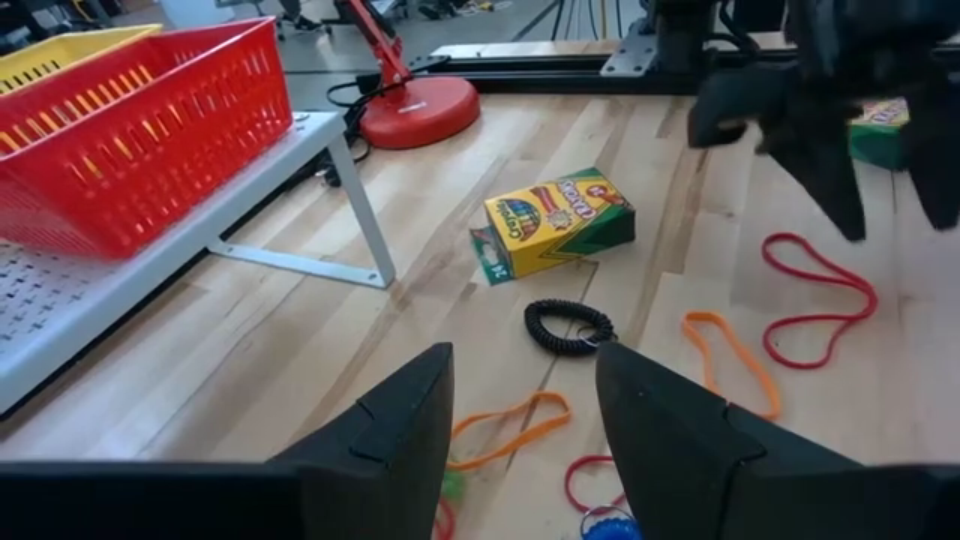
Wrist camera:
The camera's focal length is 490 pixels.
sideways move to the black coil at pixel (x=567, y=324): right: 1.7 inches
remaining fingertip advance to the black coil at pixel (x=567, y=324): 7.4 inches
